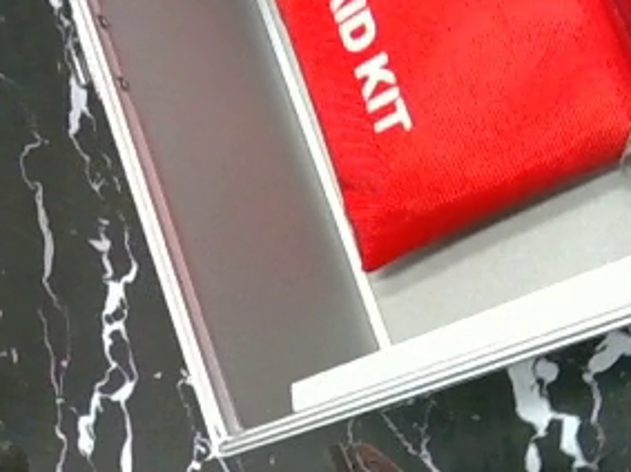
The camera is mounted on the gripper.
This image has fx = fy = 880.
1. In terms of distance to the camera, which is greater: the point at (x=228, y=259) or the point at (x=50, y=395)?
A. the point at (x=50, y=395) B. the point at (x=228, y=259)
A
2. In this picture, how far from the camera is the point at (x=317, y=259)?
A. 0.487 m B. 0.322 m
B
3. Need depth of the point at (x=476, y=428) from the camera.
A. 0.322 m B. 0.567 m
A
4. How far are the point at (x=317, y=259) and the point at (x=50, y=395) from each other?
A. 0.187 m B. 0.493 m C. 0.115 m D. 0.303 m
A
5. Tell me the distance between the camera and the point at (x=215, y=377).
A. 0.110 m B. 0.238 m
B
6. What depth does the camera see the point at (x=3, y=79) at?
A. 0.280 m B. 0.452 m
B
